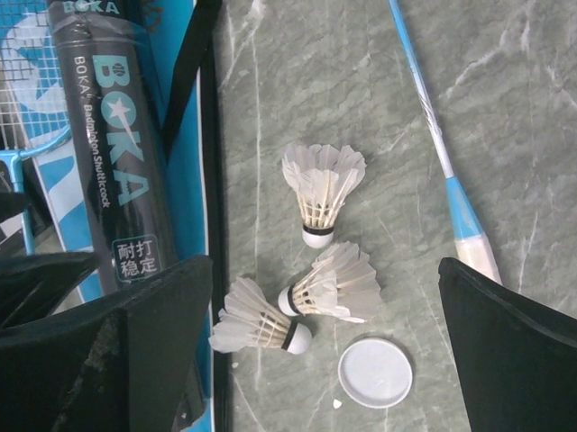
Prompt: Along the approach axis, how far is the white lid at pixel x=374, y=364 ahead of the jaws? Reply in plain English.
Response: Looks like 4.2 centimetres.

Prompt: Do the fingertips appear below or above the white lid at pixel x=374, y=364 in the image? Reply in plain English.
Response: In the image, the fingertips are above the white lid at pixel x=374, y=364.

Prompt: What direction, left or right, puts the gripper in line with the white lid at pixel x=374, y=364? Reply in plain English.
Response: The answer is right.

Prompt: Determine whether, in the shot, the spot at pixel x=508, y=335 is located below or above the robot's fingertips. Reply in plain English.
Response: The spot at pixel x=508, y=335 appears below the robot's fingertips in the shot.

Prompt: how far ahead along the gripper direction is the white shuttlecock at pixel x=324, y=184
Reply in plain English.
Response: Close to 11.8 centimetres.

